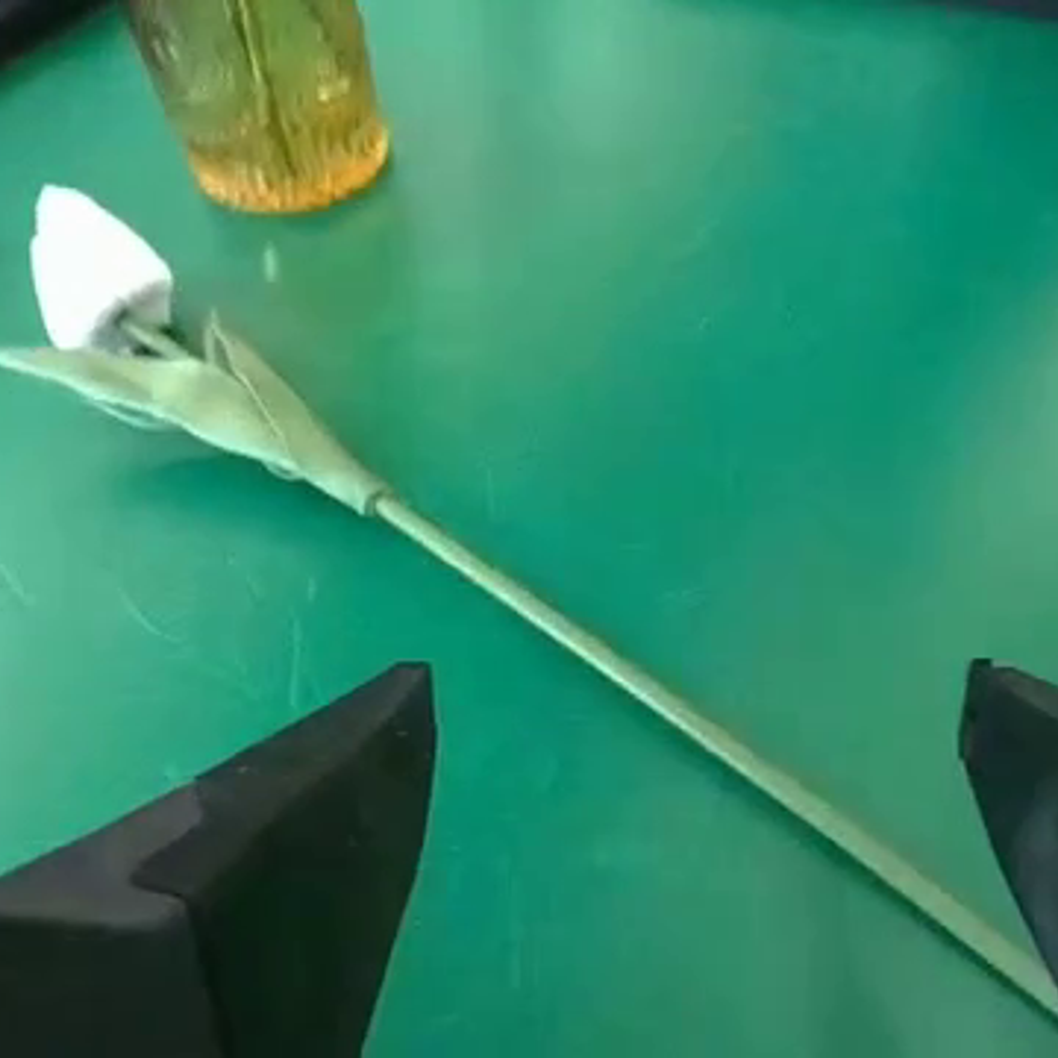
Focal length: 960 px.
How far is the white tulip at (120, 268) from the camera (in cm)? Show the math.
Physical span ≈ 3.4 cm
Endpoints: (33, 268), (168, 268)
Span in pixels = 168 - 33 = 135 px
Depth = focal length · physical span / span in pixels = 960 · 3.4 / 135 = 24.2 cm
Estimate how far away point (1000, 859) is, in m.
0.098
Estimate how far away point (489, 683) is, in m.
0.186
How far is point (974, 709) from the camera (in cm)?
10.5
